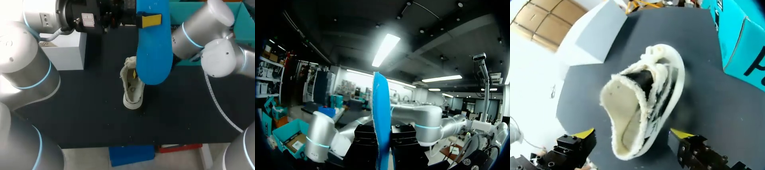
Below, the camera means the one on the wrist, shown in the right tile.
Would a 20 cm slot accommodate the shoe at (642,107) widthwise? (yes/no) Yes.
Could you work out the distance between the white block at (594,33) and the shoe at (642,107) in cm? The distance separating the white block at (594,33) and the shoe at (642,107) is roughly 32.5 cm.
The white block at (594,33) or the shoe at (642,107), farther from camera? Between the white block at (594,33) and the shoe at (642,107), the object deeper in the scene is the white block.
